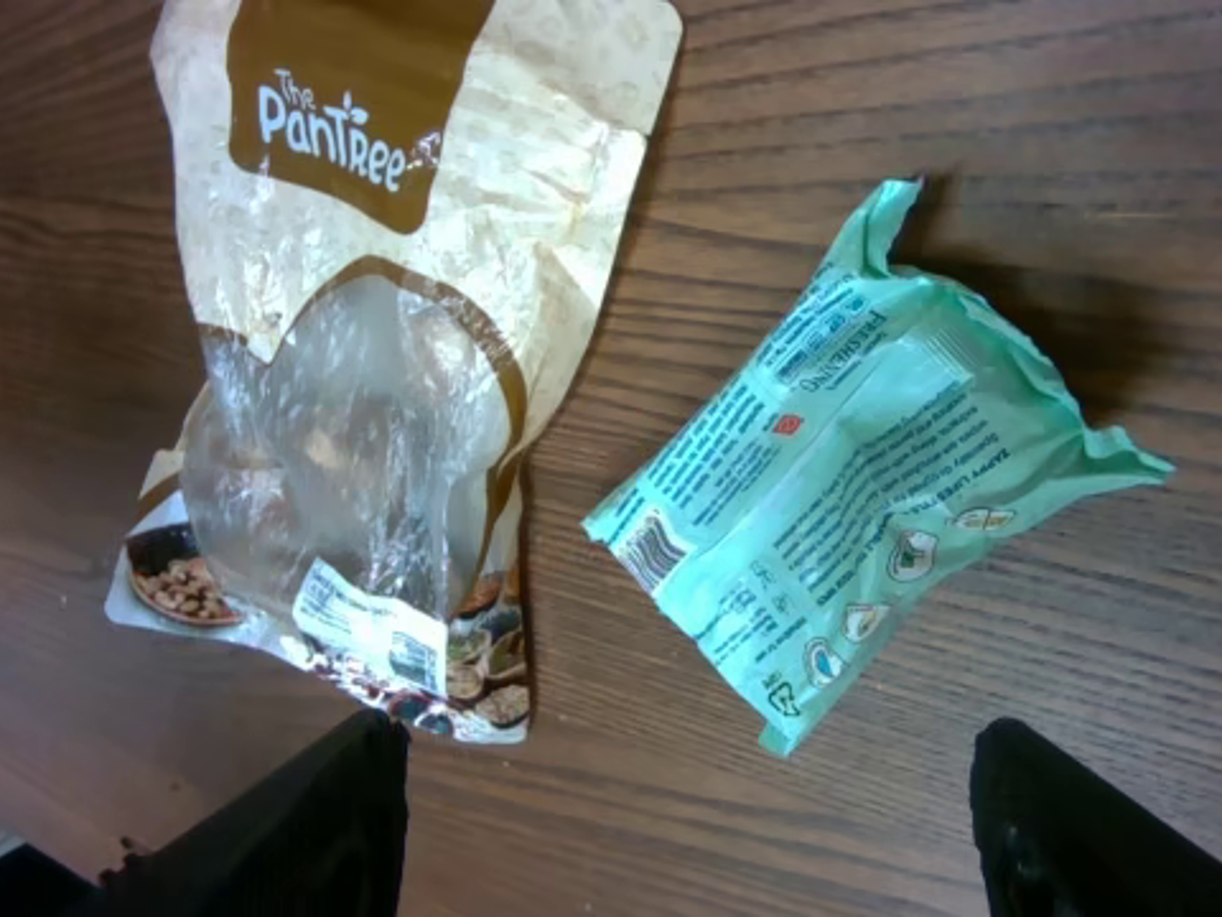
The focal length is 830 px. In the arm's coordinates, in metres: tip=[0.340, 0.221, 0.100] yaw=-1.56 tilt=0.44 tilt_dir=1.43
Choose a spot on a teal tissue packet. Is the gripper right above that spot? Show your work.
Teal tissue packet: pixel (889, 444)
Spot straight below the gripper: (871, 517)
Gap right in the picture ~ 0.002 m
Gap up in the picture ~ 0.014 m
Picture right, in the arm's axes = (cos(yaw), sin(yaw)) = (cos(-1.56), sin(-1.56)) = (0.011, -1.000)
Picture up, in the arm's axes = (-sin(yaw), cos(yaw)) = (1.000, 0.011)
Move = gap right * picture right + gap up * picture up = 0.002 * (0.011, -1.000) + 0.014 * (1.000, 0.011) = (0.014, -0.002) m
New position = tip + move = (0.340, 0.221) + (0.014, -0.002) = (0.354, 0.219) m
Length of the move = sqrt(0.014**2 + (-0.002)**2) = 0.014 m
Lined up (within 0.02 m)? 0.014 < 0.02, so yes
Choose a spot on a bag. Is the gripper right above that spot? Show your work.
Bag: pixel (408, 136)
Spot straight below the gripper: (871, 517)
Gap right in the picture ~ -0.115 m
Gap up in the picture ~ 0.066 m
Picture right, in the arm's axes = (cos(yaw), sin(yaw)) = (cos(-1.56), sin(-1.56)) = (0.011, -1.000)
Picture up, in the arm's axes = (-sin(yaw), cos(yaw)) = (1.000, 0.011)
Move = gap right * picture right + gap up * picture up = -0.115 * (0.011, -1.000) + 0.066 * (1.000, 0.011) = (0.065, 0.116) m
New position = tip + move = (0.340, 0.221) + (0.065, 0.116) = (0.405, 0.337) m
Length of the move = sqrt(0.065**2 + 0.116**2) = 0.133 m
Lined up (within 0.02 m)? 0.133 >= 0.02, so no
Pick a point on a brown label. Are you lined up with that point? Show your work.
Brown label: pixel (342, 64)
Spot straight below the gripper: (871, 517)
Gap right in the picture ~ -0.135 m
Gap up in the picture ~ 0.082 m
Picture right, in the arm's axes = (cos(yaw), sin(yaw)) = (cos(-1.56), sin(-1.56)) = (0.011, -1.000)
Picture up, in the arm's axes = (-sin(yaw), cos(yaw)) = (1.000, 0.011)
Move = gap right * picture right + gap up * picture up = -0.135 * (0.011, -1.000) + 0.082 * (1.000, 0.011) = (0.081, 0.136) m
New position = tip + move = (0.340, 0.221) + (0.081, 0.136) = (0.421, 0.357) m
Length of the move = sqrt(0.081**2 + 0.136**2) = 0.158 m
Lined up (within 0.02 m)? 0.158 >= 0.02, so no
